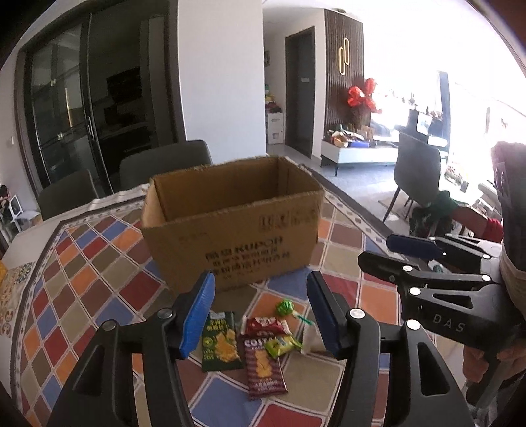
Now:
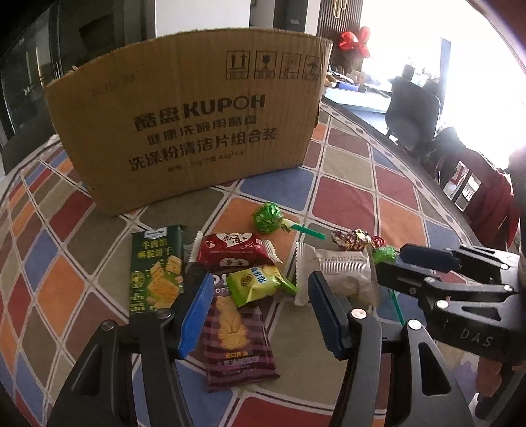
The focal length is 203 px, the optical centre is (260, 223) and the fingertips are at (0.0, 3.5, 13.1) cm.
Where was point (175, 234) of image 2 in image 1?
[229, 317]
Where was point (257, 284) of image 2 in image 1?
[282, 346]
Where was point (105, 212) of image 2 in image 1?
[174, 294]
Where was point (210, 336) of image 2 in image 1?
[252, 371]
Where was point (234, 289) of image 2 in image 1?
[269, 349]
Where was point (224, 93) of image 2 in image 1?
[258, 239]
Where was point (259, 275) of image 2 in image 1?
[282, 341]
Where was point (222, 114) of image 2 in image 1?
[257, 250]
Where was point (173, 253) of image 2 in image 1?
[230, 328]
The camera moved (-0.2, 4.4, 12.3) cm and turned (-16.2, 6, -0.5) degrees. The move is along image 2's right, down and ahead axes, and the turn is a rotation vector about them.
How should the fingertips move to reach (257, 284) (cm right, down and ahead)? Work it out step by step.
Match in image 1: (282, 346)
Lens distortion: too large to triangulate
Depth by eye ≈ 12.4 cm
Right of the camera ≈ -0.2 cm
Down from the camera ≈ 3.9 cm
From the fingertips = (right, down, depth) − fingertips = (-0.2, 3.9, 12.4) − (0.0, 3.5, 13.1) = (-0.2, 0.4, -0.7) cm
Would closing now pinch that exact spot? yes
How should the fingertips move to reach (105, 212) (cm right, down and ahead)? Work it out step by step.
Match in image 1: (174, 294)
Lens distortion: too large to triangulate
Depth by eye ≈ 15.9 cm
Right of the camera ≈ -15.5 cm
Down from the camera ≈ -1.1 cm
From the fingertips = (right, down, depth) − fingertips = (-15.5, -1.1, 15.9) − (0.0, 3.5, 13.1) = (-15.5, -4.6, 2.8) cm
Would closing now pinch that exact spot? no
